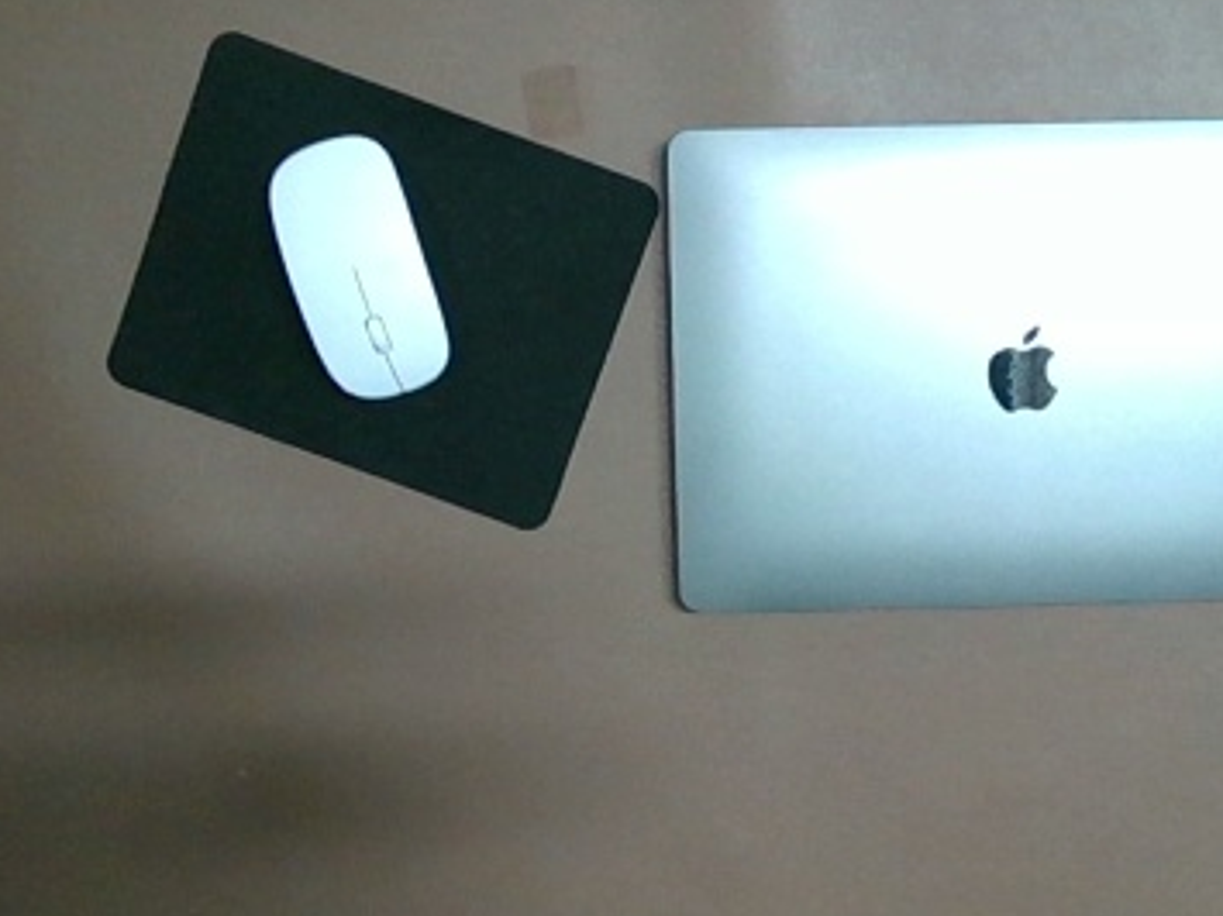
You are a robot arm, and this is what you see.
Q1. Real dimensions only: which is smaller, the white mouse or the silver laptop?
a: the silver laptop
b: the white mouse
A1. b

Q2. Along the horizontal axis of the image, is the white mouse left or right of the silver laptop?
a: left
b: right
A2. a

